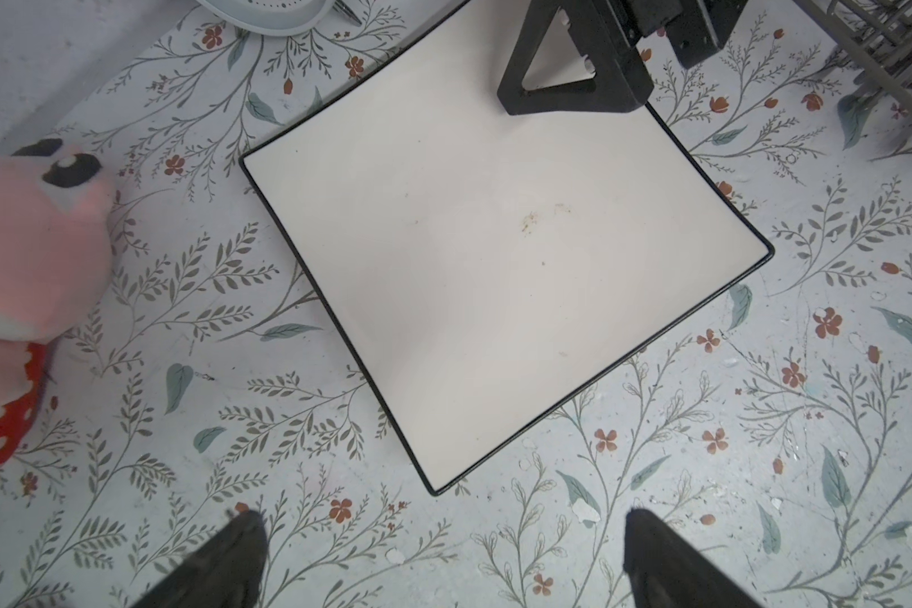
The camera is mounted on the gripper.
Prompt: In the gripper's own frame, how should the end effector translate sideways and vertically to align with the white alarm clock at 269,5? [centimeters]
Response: left by 11 cm / up by 15 cm

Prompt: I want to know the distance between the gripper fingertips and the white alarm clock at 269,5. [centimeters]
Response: around 30 cm

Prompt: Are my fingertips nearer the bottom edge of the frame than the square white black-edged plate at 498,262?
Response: yes

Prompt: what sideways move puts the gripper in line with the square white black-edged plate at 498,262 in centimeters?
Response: right by 3 cm

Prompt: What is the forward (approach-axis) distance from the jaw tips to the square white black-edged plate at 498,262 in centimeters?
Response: around 15 cm

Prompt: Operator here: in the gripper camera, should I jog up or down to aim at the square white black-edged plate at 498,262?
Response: up

